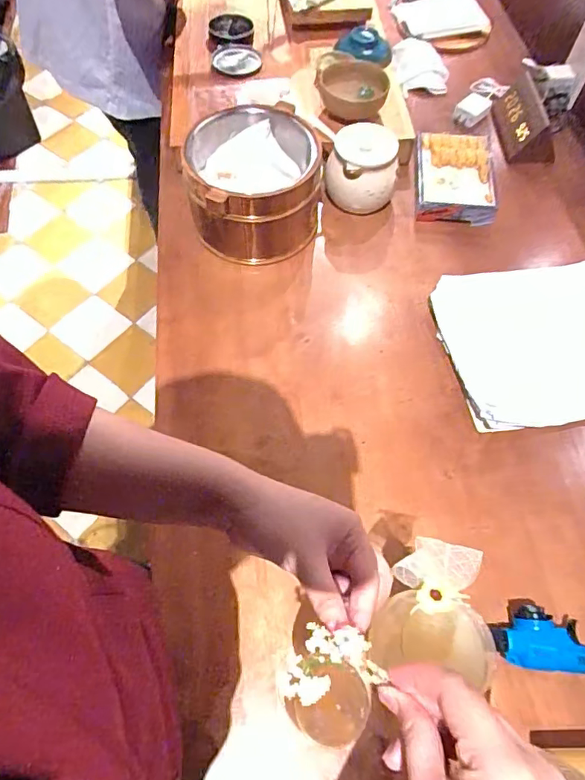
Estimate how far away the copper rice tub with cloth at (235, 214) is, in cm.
73.9
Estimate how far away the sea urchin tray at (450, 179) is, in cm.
81.6
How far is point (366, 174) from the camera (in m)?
0.739
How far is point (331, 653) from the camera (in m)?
0.286
